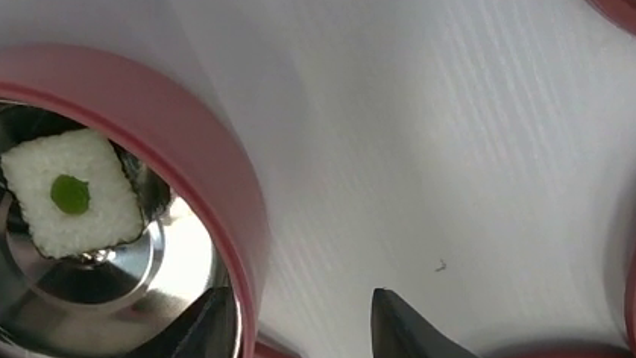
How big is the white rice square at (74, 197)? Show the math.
True span ≈ 3.9 cm
Edges: (54, 137), (92, 251)
Apparent span = √((92 − 54)² + (251 − 137)²) = 120 px
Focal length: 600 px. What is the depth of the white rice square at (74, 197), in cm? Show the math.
Distance = focal length × true span ÷ apparent span = 600 × 3.9 ÷ 120 = 19.5 cm
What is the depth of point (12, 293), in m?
0.233
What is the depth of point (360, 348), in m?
0.250
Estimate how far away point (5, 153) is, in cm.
19.1
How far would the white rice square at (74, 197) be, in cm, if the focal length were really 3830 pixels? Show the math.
Distance = focal length × true span ÷ apparent span = 3830 × 3.9 ÷ 120 = 124.5 cm
